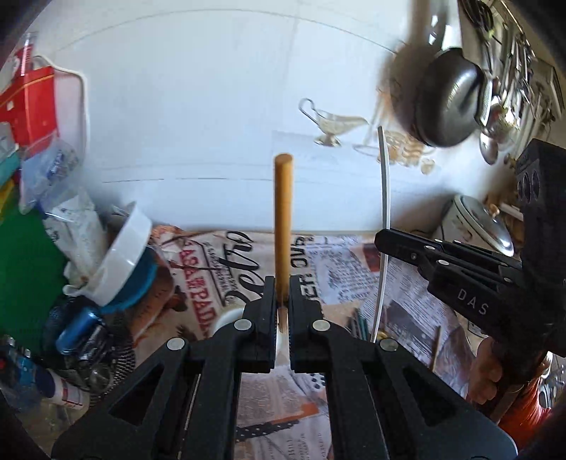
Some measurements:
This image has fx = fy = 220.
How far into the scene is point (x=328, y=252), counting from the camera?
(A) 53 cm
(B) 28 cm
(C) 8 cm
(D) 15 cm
A
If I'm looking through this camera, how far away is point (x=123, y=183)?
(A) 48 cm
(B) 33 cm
B
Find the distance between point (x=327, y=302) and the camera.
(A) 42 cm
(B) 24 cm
A
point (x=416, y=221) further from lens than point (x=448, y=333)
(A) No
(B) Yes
B
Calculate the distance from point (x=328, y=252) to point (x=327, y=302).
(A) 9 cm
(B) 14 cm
B
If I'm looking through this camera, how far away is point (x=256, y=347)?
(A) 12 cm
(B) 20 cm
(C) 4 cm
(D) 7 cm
D
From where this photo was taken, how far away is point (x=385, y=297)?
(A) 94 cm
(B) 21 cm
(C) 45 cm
C
